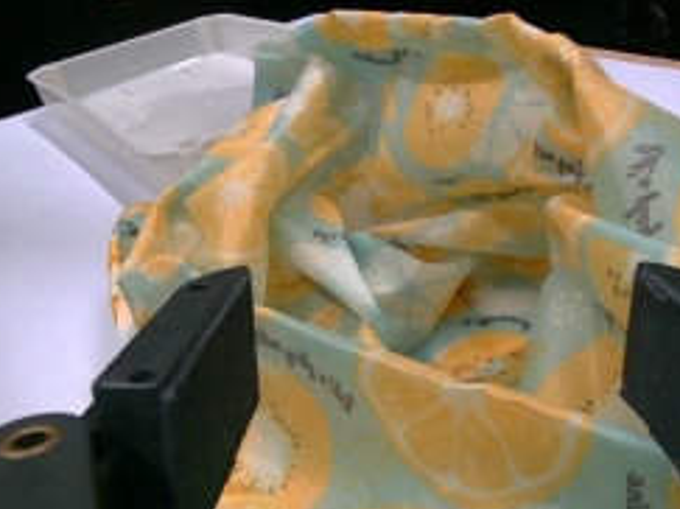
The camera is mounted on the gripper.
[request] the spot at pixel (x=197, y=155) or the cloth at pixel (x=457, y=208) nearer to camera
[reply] I'd say the cloth at pixel (x=457, y=208).
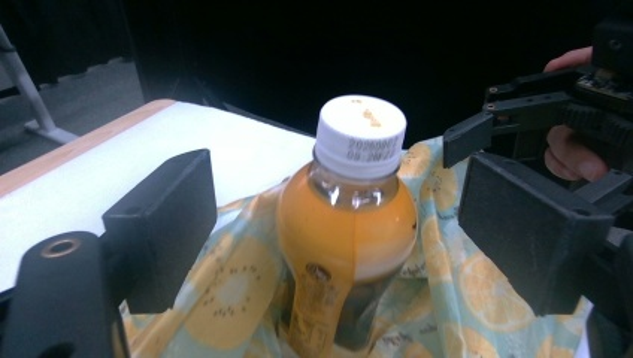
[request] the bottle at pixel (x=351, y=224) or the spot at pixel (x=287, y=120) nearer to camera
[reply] I'd say the bottle at pixel (x=351, y=224).
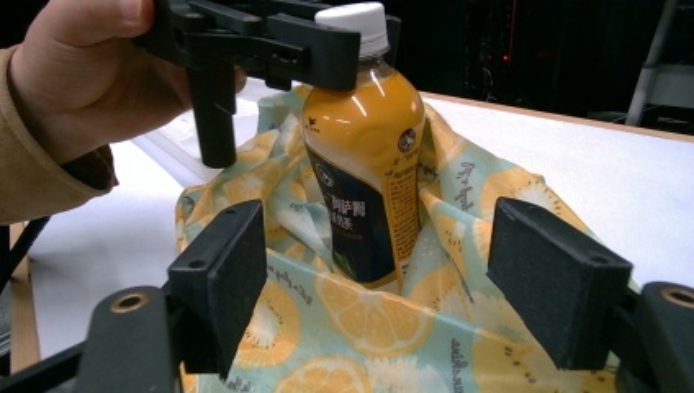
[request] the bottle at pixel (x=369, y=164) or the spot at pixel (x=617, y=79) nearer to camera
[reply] I'd say the bottle at pixel (x=369, y=164).
